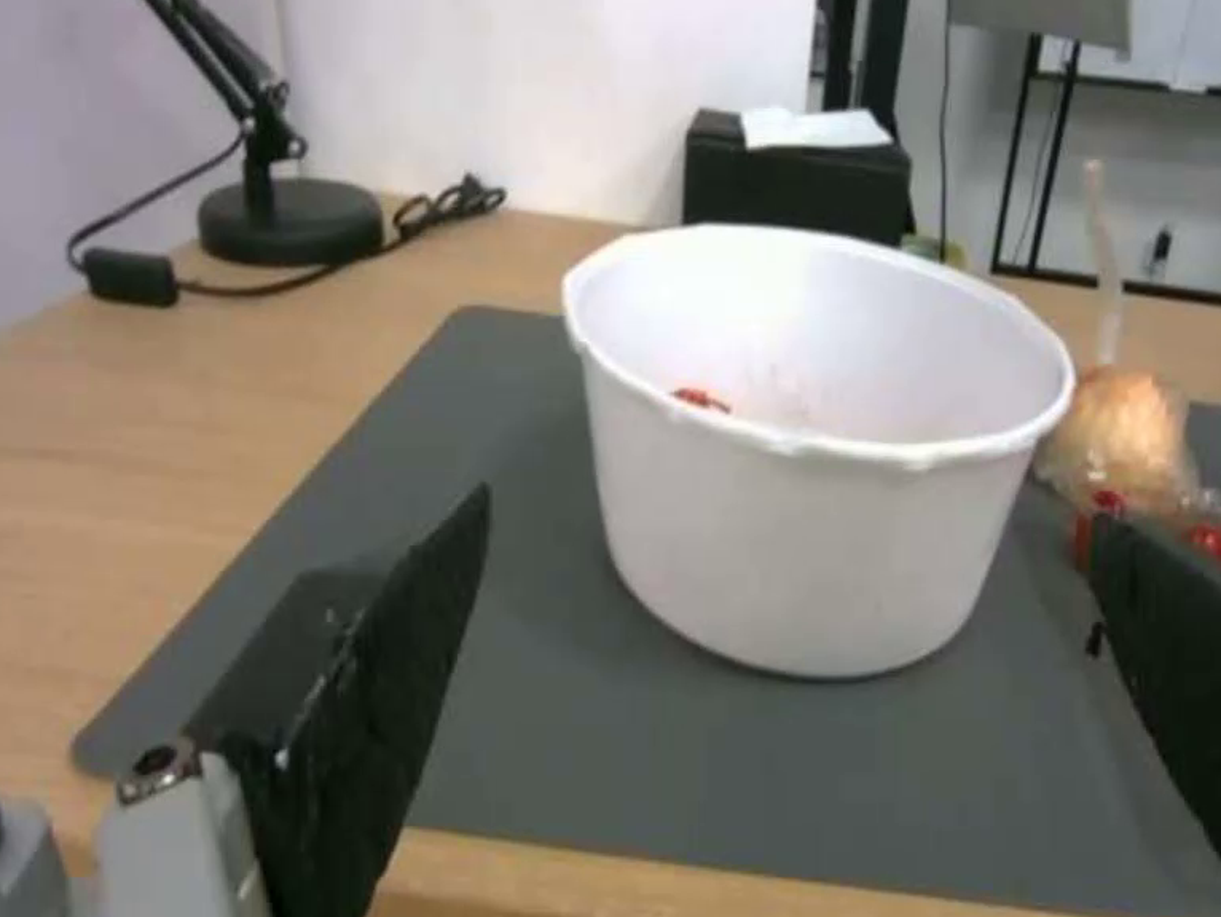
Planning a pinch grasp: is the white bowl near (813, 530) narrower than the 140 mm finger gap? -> no
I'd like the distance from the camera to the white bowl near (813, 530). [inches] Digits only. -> 11.3
